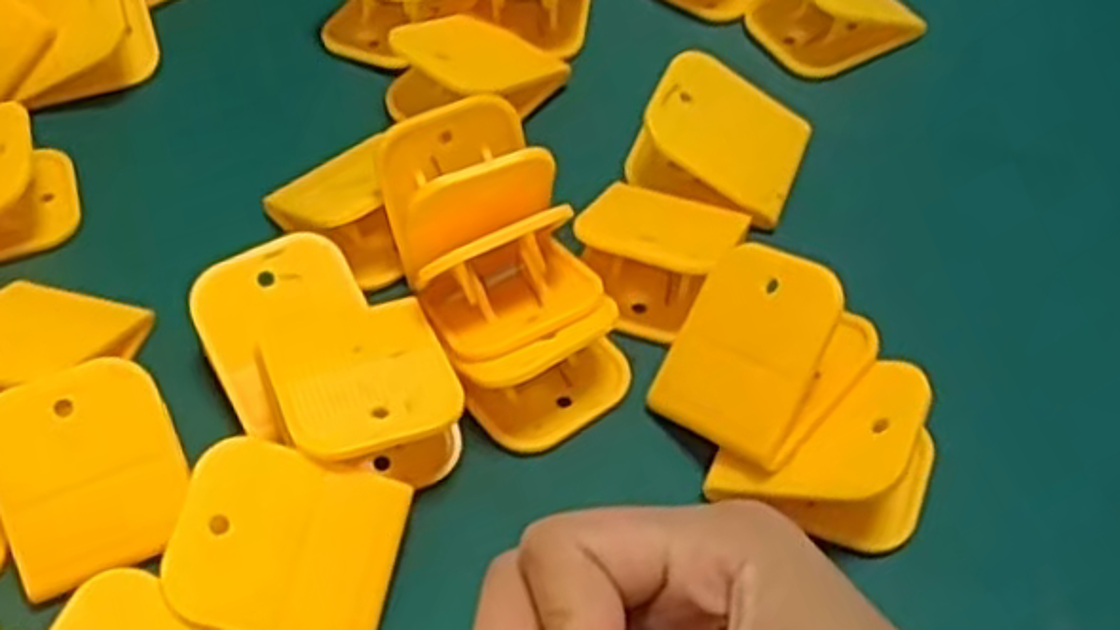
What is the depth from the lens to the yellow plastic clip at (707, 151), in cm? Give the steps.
Edges: (644, 109), (800, 165)
Actual size across the view ≈ 5.5 cm
Size in the image = sqrt((800 - 644)^2 + (165 - 109)^2) = 166 px
Focal length ≈ 1190 px
Distance = focal length * actual size / size in the image = 1190 * 5.5 / 166 = 39.4 cm
